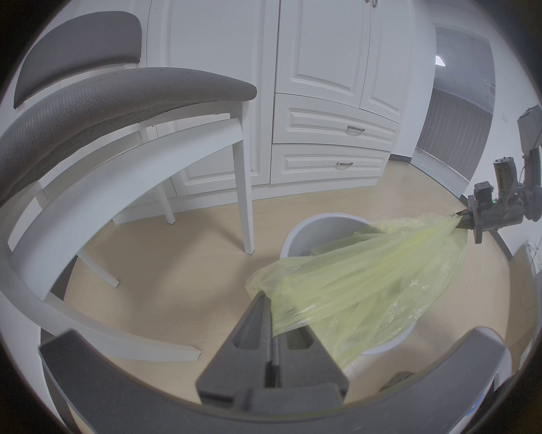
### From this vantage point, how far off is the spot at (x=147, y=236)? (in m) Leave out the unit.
0.482

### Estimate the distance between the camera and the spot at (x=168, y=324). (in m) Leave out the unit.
0.279

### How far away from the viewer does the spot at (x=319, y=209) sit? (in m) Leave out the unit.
0.659

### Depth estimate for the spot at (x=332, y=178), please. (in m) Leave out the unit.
0.737

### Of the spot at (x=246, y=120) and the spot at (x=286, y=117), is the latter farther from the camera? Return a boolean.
true

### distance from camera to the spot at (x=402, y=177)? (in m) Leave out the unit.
1.119

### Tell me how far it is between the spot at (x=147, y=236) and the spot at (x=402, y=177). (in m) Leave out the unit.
1.968

